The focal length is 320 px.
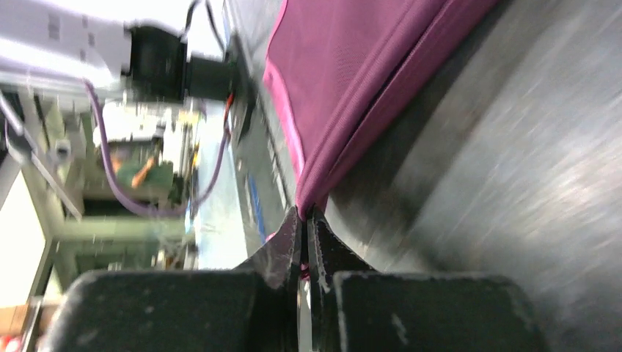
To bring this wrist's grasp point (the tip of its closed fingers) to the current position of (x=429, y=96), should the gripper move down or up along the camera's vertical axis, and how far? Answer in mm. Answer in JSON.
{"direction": "up", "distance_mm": 49}

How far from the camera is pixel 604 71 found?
0.246 feet

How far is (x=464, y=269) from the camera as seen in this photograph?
0.347 feet

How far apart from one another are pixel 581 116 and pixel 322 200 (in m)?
0.10

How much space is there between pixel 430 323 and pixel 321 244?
6.7cm

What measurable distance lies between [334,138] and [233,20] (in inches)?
17.63

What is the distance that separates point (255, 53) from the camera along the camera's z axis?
0.37m

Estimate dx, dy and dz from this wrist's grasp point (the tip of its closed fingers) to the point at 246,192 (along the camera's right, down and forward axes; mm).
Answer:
(-70, 1, 212)

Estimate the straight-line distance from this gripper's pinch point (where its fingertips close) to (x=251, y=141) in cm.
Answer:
23.1

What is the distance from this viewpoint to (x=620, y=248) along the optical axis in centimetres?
7.1

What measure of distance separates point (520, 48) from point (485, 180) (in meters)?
0.04

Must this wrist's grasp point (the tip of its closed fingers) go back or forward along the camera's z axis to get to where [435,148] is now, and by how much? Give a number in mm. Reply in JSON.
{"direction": "back", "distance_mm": 29}

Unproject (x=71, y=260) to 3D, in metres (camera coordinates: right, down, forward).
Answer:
(-3.782, 1.328, 4.994)

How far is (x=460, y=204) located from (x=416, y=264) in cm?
3.2

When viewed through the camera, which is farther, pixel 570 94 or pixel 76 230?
pixel 76 230

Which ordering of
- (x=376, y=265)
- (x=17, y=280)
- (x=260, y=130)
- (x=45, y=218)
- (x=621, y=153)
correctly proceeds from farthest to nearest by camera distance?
(x=45, y=218), (x=17, y=280), (x=260, y=130), (x=376, y=265), (x=621, y=153)

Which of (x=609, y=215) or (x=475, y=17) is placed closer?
(x=609, y=215)

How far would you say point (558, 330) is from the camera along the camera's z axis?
0.264ft

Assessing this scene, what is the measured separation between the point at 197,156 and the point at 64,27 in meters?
0.59

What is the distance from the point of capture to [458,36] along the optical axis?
10.8cm

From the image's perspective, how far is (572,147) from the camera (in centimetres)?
8.0

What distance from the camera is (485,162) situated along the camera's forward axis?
0.332ft

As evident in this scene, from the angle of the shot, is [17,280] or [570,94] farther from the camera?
[17,280]

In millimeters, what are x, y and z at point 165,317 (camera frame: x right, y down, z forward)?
(-14, 14, 31)

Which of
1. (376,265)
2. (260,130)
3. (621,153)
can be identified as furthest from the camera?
(260,130)

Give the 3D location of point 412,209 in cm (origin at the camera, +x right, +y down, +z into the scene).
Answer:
(4.2, 1.3, 12.9)

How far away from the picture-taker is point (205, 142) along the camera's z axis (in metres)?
0.75
